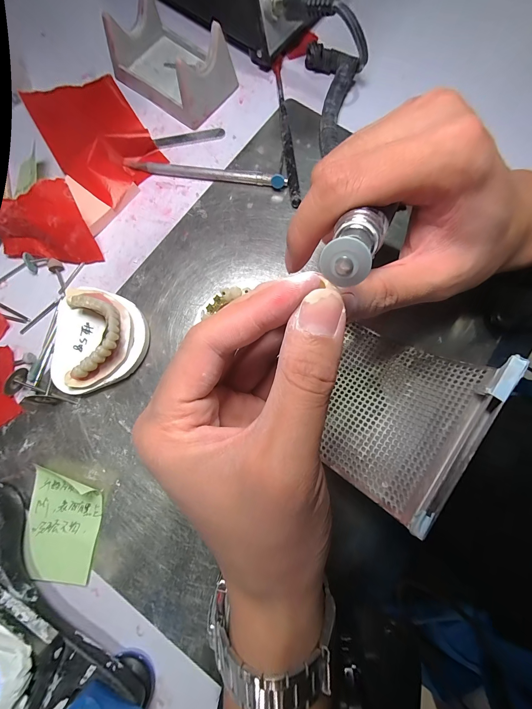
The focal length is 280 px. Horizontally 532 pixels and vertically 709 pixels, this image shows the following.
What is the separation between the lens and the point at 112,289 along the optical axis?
0.228m

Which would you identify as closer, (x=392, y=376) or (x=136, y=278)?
(x=392, y=376)

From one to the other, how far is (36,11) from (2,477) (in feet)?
1.489

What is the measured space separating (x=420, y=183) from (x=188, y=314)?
0.171 m

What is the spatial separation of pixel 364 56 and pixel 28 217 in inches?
11.58

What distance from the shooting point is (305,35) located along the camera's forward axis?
0.264 meters

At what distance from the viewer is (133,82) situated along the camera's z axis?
0.261m

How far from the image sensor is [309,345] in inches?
3.72

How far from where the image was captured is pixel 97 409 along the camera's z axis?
0.211m

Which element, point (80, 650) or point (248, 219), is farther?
point (248, 219)

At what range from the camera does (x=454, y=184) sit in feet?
0.332

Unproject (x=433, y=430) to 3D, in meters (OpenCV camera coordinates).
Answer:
(0.093, 0.043, 0.158)

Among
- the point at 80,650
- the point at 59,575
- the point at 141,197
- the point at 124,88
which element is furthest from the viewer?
the point at 124,88

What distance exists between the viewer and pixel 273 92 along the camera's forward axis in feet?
0.866

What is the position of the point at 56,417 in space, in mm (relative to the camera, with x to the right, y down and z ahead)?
(-155, 47, 210)

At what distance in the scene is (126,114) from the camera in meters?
0.258

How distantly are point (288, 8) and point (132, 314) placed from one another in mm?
265

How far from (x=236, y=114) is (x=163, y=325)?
0.208 metres

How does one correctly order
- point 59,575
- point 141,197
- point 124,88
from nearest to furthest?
point 59,575 → point 141,197 → point 124,88

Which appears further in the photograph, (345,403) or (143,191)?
(143,191)

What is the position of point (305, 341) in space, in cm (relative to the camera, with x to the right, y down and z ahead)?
(1.3, -0.4, 9.5)

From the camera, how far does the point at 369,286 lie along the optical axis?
0.112 meters

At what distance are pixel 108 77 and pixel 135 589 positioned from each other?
1.421 feet
